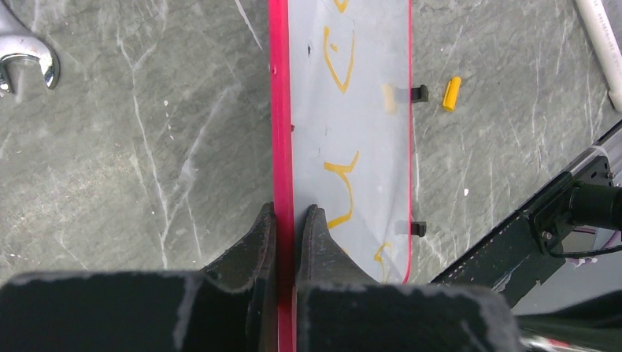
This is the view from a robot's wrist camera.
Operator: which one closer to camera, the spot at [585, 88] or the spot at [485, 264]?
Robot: spot at [485, 264]
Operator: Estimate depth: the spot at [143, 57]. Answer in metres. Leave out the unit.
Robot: 0.28
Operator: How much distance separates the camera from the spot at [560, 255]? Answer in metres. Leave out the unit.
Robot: 0.52
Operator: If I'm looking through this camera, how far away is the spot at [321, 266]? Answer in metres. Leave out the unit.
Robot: 0.08
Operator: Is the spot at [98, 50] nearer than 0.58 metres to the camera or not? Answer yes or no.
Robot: Yes.
